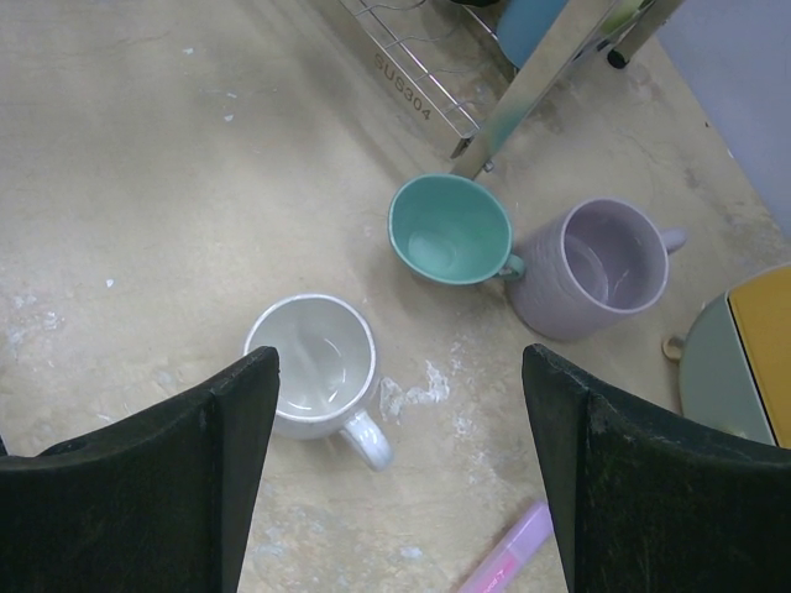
From the wrist camera's view, which side of the white cup at (323, 340) faces away from the gripper: left or right?
Answer:
left
Setting something down next to the pink cup at (597, 264) but not between the pink cup at (597, 264) and the teal cup at (449, 227), which side of the pink cup at (597, 264) should it go, right or left?
Answer:
right
In the camera's view, which way would the white cup at (323, 340) need to slide to line up with the teal cup at (449, 227): left or right?
Answer:
right
